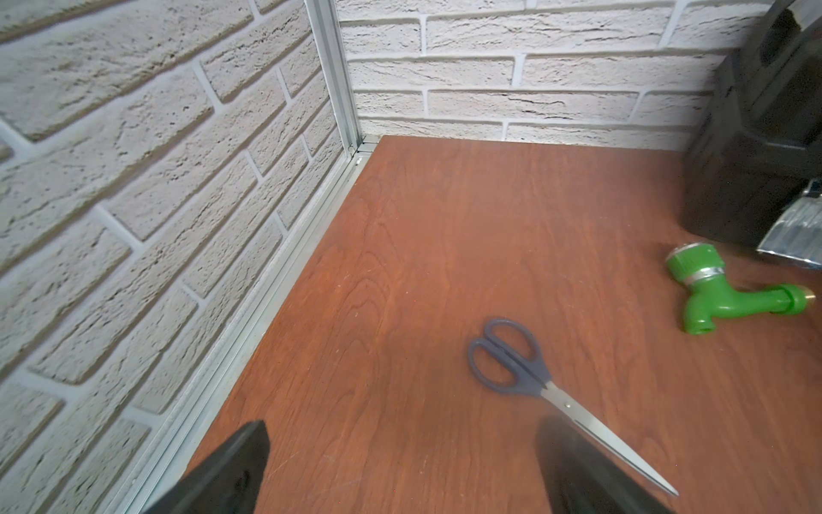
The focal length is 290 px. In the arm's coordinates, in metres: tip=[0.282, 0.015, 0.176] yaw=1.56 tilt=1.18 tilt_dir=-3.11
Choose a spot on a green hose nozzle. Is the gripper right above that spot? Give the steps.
Green hose nozzle: at (695, 261)
Going straight down, the gripper lands at: (424, 484)
Gap right in the picture ≈ 0.271 m
Gap up in the picture ≈ 0.160 m
Picture right, in the arm's axes = (cos(yaw), sin(yaw)) = (cos(1.56), sin(1.56)) = (0.011, 1.000)
Picture up, in the arm's axes = (-sin(yaw), cos(yaw)) = (-1.000, 0.011)
Move = gap right × picture right + gap up × picture up = 0.271 × (0.011, 1.000) + 0.160 × (-1.000, 0.011) = (-0.157, 0.273) m
Target = tip + move = (0.282, 0.015) + (-0.157, 0.273) = (0.125, 0.288) m
Length of the move = √((-0.157)² + 0.273²) = 0.315 m
Lined up (within 0.02 m)? 0.315 ≥ 0.02, so no
